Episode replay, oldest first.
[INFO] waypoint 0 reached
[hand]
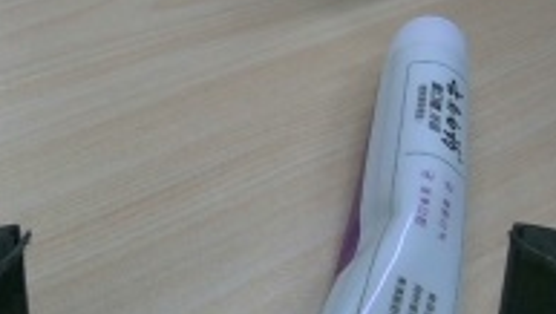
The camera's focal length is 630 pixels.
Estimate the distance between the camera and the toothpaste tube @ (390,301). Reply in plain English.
About 14.7 cm.
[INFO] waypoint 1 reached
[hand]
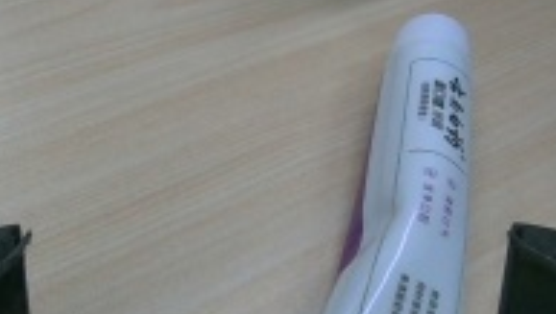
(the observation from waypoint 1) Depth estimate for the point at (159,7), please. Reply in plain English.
Estimated at 26.6 cm.
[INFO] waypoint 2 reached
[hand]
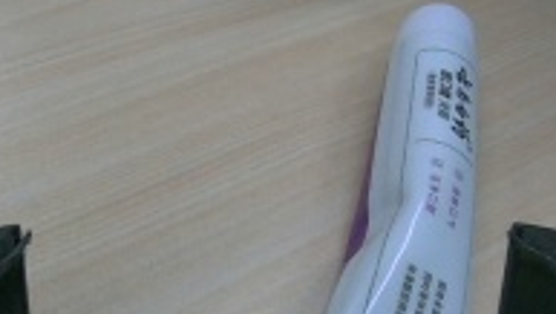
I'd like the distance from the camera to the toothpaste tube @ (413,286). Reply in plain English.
14.7 cm or so.
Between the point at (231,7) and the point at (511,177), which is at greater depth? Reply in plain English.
Farther: the point at (231,7)
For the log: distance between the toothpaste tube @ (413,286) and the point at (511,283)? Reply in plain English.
Around 5.1 cm, point to point.
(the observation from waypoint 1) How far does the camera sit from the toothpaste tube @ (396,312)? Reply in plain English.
Roughly 14.4 cm.
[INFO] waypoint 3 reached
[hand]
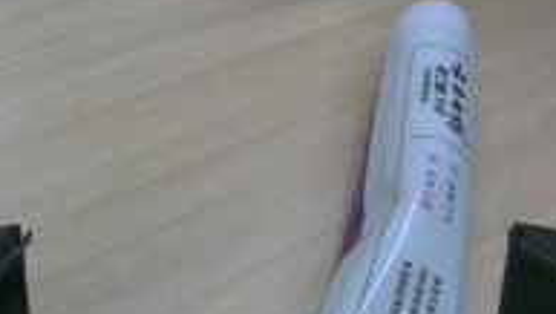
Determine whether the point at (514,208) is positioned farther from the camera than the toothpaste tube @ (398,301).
Yes.
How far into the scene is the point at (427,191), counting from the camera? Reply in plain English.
The depth is 16.6 cm.
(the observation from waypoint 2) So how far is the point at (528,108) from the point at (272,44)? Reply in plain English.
It comes to 9.9 cm.
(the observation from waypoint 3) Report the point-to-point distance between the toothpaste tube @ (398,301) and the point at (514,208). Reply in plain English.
I get 7.7 cm.
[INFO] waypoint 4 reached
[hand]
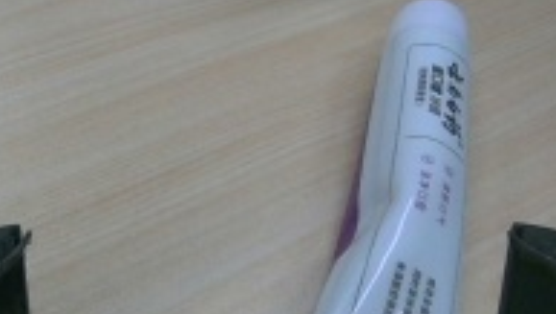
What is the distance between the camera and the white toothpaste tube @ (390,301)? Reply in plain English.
About 14.2 cm from the camera.
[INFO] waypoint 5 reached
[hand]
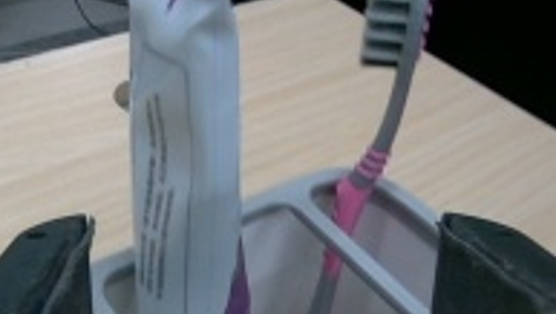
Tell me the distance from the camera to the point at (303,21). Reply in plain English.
That's 58.1 cm.
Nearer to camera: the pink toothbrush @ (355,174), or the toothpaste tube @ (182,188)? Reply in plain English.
Going with the toothpaste tube.
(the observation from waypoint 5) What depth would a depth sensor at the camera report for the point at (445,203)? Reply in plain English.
Its depth is about 40.9 cm.
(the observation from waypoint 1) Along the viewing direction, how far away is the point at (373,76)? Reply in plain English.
Maybe 25.0 cm.
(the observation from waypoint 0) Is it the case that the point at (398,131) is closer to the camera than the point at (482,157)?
Yes.
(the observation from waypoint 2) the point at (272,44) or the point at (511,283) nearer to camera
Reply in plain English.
The point at (511,283) is in front.
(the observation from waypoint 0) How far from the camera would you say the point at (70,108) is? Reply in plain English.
About 21.2 cm.
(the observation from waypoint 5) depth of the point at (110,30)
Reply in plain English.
175.5 cm, roughly.
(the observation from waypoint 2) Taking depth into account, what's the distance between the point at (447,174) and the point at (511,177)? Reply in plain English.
Around 5.2 cm, point to point.
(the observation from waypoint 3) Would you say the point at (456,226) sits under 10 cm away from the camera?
No.
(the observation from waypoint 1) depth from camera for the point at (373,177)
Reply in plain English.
The point at (373,177) sits about 18.8 cm away.
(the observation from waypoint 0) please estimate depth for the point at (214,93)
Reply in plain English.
Its depth is about 22.9 cm.
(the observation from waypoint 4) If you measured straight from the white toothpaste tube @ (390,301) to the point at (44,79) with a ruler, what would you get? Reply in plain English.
Estimated: 14.1 cm.
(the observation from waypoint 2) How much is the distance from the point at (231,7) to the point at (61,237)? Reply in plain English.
It comes to 13.5 cm.
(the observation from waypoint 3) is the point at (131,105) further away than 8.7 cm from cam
Yes.
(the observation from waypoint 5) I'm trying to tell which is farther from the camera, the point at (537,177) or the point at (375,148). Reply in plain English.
Probably the point at (537,177).
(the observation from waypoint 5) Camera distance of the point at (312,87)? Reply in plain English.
Its depth is about 49.4 cm.
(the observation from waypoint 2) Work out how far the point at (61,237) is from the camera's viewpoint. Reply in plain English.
Maybe 16.9 cm.
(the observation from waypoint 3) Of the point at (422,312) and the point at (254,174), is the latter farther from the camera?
Yes.
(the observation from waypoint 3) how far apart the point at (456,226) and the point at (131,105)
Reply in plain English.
Somewhere around 11.2 cm.
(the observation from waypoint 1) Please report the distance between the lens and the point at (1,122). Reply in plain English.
Roughly 20.2 cm.
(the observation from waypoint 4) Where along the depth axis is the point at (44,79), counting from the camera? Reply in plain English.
About 21.3 cm from the camera.
